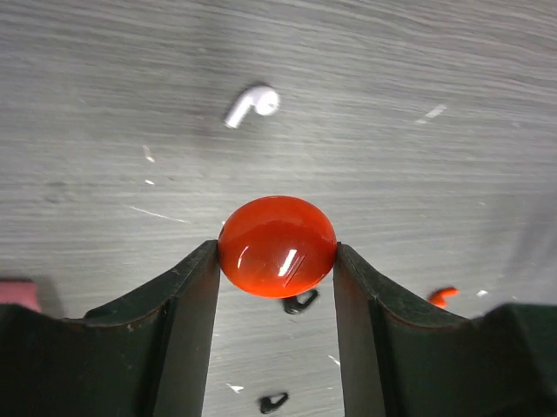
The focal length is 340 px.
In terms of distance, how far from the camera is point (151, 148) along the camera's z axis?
0.189 m

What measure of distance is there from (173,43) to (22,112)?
0.080 meters

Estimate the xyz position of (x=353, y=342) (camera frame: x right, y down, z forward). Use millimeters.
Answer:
(21, 38, 96)

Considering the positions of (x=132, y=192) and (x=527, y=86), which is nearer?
(x=132, y=192)

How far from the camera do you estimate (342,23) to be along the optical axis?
0.186 m

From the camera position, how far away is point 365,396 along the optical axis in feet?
0.276

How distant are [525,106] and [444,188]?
0.083 meters

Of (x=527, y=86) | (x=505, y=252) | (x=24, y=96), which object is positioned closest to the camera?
(x=24, y=96)

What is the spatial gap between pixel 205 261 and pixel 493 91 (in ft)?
0.786

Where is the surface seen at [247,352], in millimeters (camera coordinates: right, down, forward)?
(-28, 128, 304)

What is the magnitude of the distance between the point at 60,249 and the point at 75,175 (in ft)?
0.168

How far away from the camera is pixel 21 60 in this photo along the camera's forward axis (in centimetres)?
15.2

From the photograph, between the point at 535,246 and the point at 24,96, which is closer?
the point at 24,96

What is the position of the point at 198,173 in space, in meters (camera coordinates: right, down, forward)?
(-0.048, -0.022, 0.205)

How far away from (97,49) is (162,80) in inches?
1.21

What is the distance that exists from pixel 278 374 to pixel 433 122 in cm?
26.8

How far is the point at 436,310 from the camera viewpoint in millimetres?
77

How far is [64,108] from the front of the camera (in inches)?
6.56

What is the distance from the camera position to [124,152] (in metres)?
0.186

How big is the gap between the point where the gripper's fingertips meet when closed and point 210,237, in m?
0.092

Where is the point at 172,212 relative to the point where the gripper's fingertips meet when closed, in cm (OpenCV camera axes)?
(-6.4, -1.5, 6.3)

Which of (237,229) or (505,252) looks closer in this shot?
(237,229)

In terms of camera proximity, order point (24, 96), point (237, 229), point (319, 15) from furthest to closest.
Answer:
point (319, 15), point (24, 96), point (237, 229)

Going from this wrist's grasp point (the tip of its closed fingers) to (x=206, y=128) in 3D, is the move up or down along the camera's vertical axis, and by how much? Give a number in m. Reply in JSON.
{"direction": "up", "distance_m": 0.063}

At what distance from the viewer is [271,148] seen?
0.691 feet

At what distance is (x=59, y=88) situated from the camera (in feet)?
0.531

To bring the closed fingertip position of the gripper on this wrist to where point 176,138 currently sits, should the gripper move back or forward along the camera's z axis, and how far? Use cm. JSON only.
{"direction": "forward", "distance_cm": 4.1}
